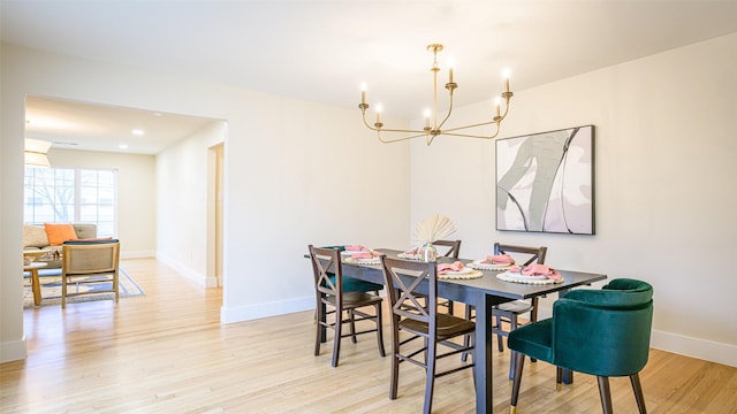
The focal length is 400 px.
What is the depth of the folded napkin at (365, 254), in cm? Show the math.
Edges: (351, 255), (382, 254)
True size: about 26.3 cm
Size in the image = sqrt((382 - 351)^2 + (255 - 254)^2) = 31 px
Depth = focal length * true size / size in the image = 400 * 26.3 / 31 = 339.4 cm
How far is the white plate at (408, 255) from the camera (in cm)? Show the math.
Edges: (397, 254), (422, 256)
True size: about 21.0 cm
Size in the image = sqrt((422 - 397)^2 + (256 - 254)^2) = 25 px
Depth = focal length * true size / size in the image = 400 * 21.0 / 25 = 336.0 cm
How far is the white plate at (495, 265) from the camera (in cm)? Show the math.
Edges: (472, 262), (512, 266)
True size: about 28.7 cm
Size in the image = sqrt((512 - 472)^2 + (266 - 262)^2) = 40 px
Depth = focal length * true size / size in the image = 400 * 28.7 / 40 = 287.0 cm
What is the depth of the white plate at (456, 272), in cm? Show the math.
Edges: (439, 273), (476, 271)
True size: about 23.7 cm
Size in the image = sqrt((476 - 439)^2 + (273 - 271)^2) = 37 px
Depth = focal length * true size / size in the image = 400 * 23.7 / 37 = 256.2 cm
